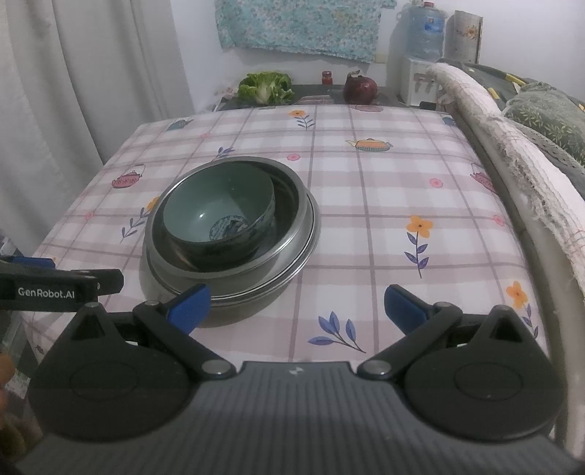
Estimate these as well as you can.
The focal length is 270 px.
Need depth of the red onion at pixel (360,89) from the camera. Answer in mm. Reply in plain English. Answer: In camera coordinates, the red onion at pixel (360,89) has a depth of 647 millimeters.
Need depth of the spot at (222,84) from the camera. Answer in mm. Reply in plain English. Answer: In camera coordinates, the spot at (222,84) has a depth of 1944 millimeters.
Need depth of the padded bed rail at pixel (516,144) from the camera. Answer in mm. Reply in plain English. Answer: In camera coordinates, the padded bed rail at pixel (516,144) has a depth of 340 millimeters.
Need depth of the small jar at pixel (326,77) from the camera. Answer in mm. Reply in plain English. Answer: In camera coordinates, the small jar at pixel (326,77) has a depth of 1806 millimeters.
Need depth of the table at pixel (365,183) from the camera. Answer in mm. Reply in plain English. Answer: In camera coordinates, the table at pixel (365,183) has a depth of 368 millimeters.
